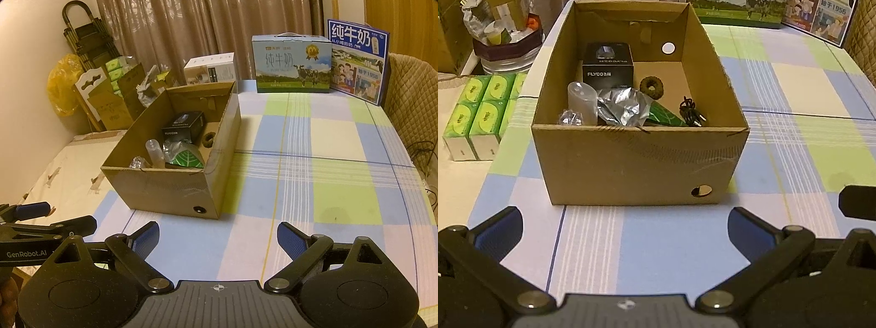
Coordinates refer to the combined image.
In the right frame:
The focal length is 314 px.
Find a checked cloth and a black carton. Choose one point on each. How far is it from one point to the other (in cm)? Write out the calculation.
Checked cloth: pixel (667, 245), depth: about 34.1 cm
Black carton: pixel (608, 69), depth: about 47.9 cm
Difference across the image: about 24.0 cm
Depth difference = 47.9 - 34.1 = 13.8 cm
Total distance = sqrt(difference across the image^2 + depth difference^2) = sqrt(24.0^2 + 13.8^2) = 27.7 cm
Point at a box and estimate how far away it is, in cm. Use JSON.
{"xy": [637, 161], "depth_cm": 31.6}
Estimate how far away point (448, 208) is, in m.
0.657
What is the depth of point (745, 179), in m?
0.410
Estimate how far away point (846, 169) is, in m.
0.418
